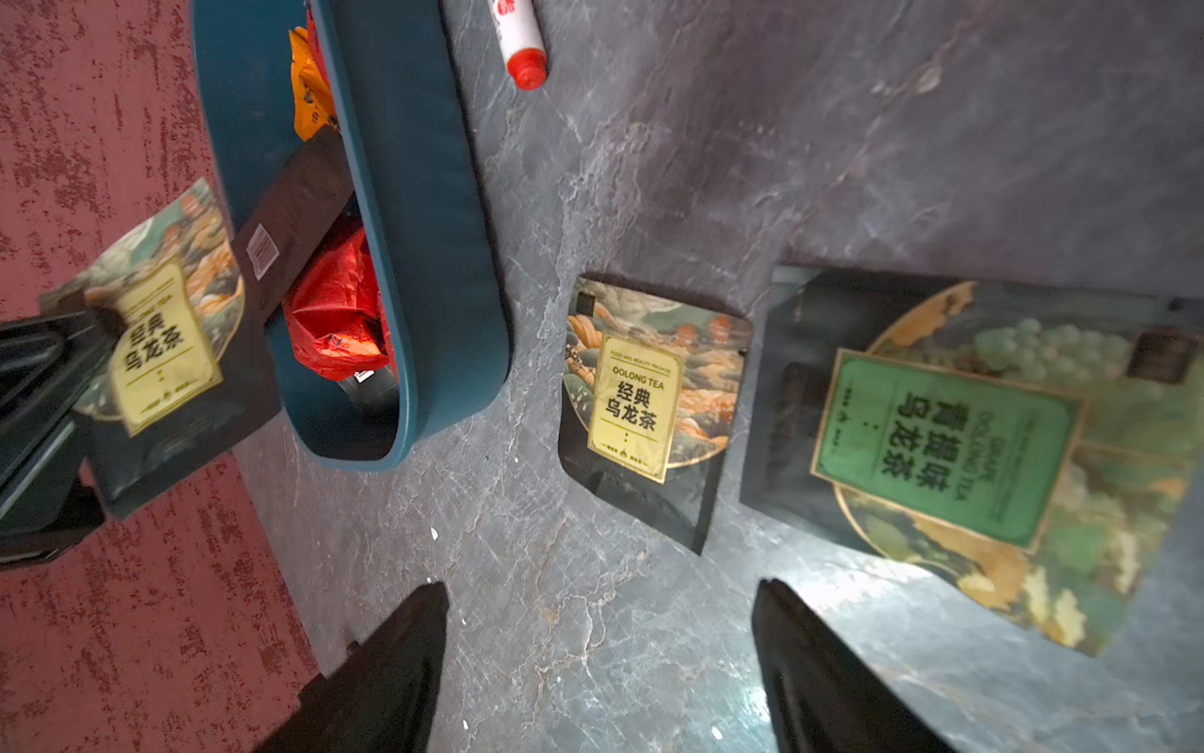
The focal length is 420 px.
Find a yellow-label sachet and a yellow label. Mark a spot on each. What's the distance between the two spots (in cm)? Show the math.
Yellow-label sachet: at (650, 403), depth ~ 16.8 cm
Yellow label: at (155, 352), depth ~ 14.7 cm
Offset in the image plane ~ 17.6 cm
Depth offset = 16.8 - 14.7 = 2.1 cm
Total distance = sqrt(offset in the image plane**2 + depth offset**2) = sqrt(17.6**2 + 2.1**2) = 17.7 cm
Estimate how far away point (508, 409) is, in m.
0.230
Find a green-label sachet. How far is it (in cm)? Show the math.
Pixel: (964, 443)
Opposite edges: (961, 592), (988, 281)
Size in pixels = sqrt((988 - 961)**2 + (592 - 281)**2) = 312 px
Physical size ~ 8.0 cm
Distance from the camera = focal length * physical size / size in pixels = 420 * 8.0 / 312 = 10.8 cm
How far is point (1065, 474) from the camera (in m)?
0.098
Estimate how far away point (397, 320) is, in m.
0.154
